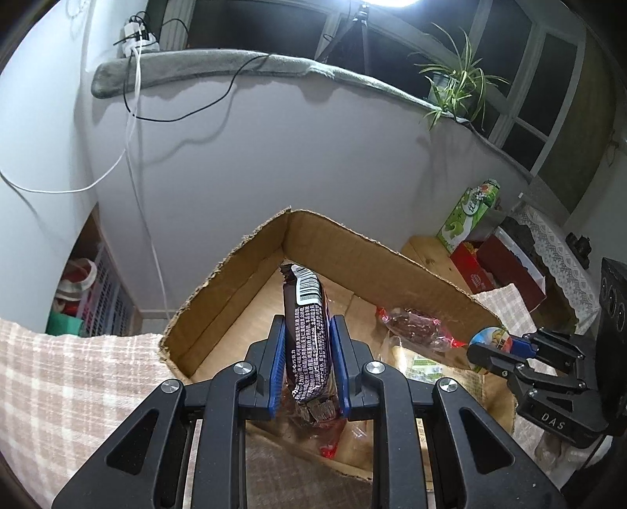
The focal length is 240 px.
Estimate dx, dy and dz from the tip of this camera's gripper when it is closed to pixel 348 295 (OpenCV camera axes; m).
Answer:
(0.040, 0.000, 0.106)

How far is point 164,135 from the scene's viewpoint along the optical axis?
0.37m

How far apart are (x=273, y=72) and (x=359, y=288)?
1.325 feet

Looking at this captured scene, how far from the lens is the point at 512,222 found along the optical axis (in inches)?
31.41

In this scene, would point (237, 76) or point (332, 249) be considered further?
point (237, 76)

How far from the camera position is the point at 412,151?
0.55 meters

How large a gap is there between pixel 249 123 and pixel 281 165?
122mm

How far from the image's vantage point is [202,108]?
1.117 ft

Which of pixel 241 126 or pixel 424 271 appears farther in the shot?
pixel 241 126

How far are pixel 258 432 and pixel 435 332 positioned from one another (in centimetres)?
16.3

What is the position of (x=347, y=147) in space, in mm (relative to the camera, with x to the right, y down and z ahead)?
(87, -259, 504)

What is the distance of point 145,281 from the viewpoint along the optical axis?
638 millimetres

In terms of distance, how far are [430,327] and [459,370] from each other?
5.0cm

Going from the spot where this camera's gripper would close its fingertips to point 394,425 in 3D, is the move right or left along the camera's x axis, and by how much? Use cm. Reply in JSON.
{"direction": "right", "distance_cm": 2.4}

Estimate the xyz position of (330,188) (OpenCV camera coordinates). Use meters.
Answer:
(0.053, -0.179, 0.581)

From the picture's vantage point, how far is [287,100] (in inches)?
15.53

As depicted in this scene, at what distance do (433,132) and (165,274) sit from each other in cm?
86.5

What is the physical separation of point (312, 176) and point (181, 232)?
1.170 feet

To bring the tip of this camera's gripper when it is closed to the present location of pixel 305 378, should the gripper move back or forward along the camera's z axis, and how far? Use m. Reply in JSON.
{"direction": "back", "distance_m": 0.034}

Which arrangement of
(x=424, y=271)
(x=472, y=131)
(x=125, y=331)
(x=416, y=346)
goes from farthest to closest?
1. (x=125, y=331)
2. (x=472, y=131)
3. (x=424, y=271)
4. (x=416, y=346)

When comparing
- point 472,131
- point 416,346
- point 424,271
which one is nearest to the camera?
point 416,346

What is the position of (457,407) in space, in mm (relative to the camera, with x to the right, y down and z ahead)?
(46, 45, 54)

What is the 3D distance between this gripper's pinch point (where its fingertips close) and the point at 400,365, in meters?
0.08

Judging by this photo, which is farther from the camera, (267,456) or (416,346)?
(416,346)

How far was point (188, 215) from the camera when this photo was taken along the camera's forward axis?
525 mm

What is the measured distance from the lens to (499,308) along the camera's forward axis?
0.965 ft

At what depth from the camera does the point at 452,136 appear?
52.7 centimetres
